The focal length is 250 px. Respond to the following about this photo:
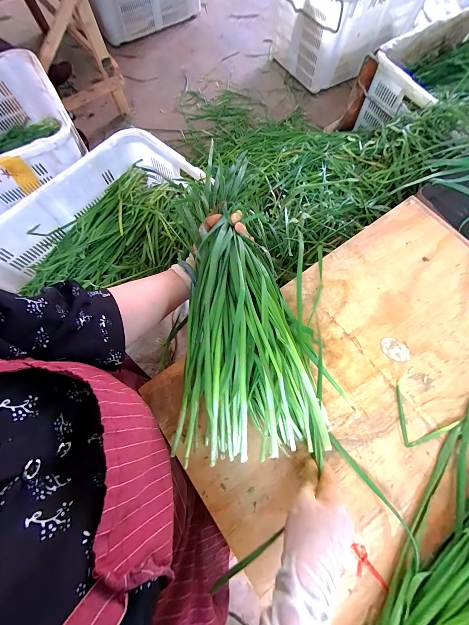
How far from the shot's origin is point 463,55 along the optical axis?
103.9 centimetres

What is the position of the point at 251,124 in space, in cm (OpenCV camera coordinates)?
(8.9, -97.2, 127.8)

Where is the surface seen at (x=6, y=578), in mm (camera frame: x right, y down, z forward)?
(-122, 142, 132)

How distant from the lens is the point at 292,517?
0.252m

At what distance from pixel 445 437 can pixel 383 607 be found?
0.702 feet

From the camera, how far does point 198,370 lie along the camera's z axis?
294 mm

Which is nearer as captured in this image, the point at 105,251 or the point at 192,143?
the point at 105,251

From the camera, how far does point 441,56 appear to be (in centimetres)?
104.0

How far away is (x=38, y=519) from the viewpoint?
0.519 feet

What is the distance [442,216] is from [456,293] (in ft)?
0.566

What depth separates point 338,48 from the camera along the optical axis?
123.8cm

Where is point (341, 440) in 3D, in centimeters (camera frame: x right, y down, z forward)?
(15.0, 17.8, 34.5)

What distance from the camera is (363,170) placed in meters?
0.789

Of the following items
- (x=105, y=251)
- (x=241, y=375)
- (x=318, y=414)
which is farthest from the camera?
(x=105, y=251)

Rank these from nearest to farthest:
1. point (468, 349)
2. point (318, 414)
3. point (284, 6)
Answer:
point (318, 414), point (468, 349), point (284, 6)

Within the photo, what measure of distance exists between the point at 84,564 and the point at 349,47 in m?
1.988

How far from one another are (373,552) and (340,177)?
87.5cm

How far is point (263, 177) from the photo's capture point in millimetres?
851

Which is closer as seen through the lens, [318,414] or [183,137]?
[318,414]

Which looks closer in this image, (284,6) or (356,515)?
(356,515)

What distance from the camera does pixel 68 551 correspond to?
0.149 m

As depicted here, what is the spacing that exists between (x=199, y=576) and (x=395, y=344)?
411 mm

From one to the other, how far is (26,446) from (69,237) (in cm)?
74.7
